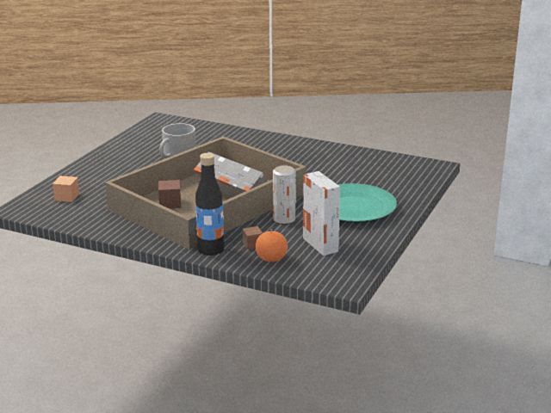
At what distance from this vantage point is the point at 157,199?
2352 millimetres

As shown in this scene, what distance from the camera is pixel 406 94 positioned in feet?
15.862

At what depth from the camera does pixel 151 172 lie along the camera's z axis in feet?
7.753

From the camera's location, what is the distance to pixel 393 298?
10.044 feet

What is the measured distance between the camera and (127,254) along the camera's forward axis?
213.7cm

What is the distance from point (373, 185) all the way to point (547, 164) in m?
0.927

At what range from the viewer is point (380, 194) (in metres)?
2.339

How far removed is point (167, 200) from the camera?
229.3 centimetres

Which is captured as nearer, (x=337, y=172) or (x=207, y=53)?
(x=337, y=172)

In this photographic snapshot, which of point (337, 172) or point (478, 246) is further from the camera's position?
point (478, 246)

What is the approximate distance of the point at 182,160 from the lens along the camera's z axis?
243.4cm

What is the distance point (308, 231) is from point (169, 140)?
59.4 cm

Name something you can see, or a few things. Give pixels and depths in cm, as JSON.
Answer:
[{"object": "box", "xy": [321, 212], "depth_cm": 205.5}, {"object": "block", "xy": [250, 237], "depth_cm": 210.7}]

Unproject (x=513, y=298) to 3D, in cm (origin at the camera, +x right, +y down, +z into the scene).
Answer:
(77.9, 30.0, 305.7)

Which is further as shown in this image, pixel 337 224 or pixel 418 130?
pixel 418 130

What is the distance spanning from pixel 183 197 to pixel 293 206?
310 mm

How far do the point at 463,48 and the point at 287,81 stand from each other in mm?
915

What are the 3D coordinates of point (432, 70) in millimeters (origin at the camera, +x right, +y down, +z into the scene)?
(808, -702, 4803)
